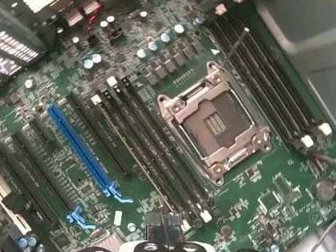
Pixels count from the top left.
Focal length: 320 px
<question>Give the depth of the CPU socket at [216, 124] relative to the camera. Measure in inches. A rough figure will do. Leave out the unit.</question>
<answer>12</answer>
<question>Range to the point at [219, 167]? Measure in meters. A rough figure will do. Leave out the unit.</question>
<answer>0.30</answer>
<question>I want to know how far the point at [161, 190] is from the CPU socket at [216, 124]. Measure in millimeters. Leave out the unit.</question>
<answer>81</answer>
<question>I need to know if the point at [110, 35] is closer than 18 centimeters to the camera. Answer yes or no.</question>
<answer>no</answer>
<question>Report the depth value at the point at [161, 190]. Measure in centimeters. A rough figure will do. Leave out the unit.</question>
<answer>30</answer>
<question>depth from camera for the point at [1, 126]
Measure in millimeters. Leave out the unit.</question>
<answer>283</answer>
